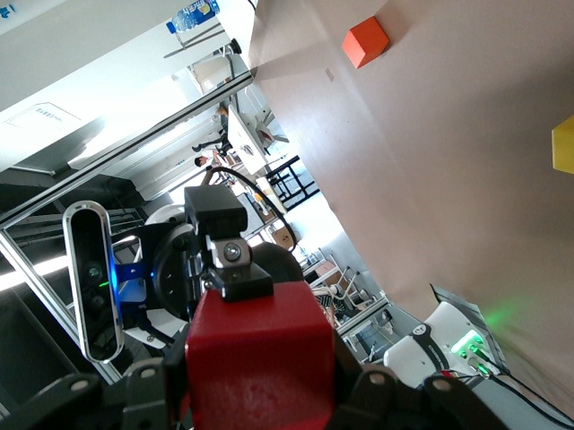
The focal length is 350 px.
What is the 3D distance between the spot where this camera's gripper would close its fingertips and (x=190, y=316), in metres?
0.11

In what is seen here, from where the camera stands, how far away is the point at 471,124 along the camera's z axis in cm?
49.6

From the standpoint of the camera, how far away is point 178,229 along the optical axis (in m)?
0.27

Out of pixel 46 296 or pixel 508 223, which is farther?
pixel 46 296

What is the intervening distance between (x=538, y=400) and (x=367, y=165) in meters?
0.69

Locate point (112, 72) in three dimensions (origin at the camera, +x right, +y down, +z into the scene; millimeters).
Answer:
(-1352, -1106, 2634)

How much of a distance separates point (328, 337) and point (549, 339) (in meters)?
0.70

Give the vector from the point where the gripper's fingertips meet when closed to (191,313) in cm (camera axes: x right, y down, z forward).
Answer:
(-6.0, 1.1, 8.8)

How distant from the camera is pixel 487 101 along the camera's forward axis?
0.45 meters

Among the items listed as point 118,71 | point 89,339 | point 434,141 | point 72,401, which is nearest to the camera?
point 72,401

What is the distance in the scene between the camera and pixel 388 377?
0.11m

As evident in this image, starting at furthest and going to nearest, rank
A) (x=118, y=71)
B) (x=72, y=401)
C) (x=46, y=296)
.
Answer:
(x=118, y=71), (x=46, y=296), (x=72, y=401)

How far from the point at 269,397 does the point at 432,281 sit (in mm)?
945

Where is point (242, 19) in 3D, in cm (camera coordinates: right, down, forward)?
(-15.2, -64.4, 112.4)

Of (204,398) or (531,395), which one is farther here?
(531,395)

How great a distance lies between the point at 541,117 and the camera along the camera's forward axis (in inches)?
15.49

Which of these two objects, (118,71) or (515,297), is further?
(118,71)

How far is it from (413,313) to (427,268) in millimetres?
452

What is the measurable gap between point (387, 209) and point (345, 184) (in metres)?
0.23

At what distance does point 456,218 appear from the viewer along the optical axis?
673 mm

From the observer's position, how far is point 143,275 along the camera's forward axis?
269mm

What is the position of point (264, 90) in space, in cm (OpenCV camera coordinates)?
(-10.1, -50.8, 140.0)

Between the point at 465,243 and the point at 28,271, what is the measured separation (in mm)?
1617

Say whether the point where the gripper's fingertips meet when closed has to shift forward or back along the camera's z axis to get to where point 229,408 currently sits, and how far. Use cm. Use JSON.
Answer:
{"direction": "back", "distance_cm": 4.4}

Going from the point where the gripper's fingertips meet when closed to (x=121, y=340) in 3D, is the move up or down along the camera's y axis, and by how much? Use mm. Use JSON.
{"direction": "down", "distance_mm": 31}

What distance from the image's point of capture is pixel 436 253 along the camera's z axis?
33.36 inches

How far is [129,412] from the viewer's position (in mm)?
92
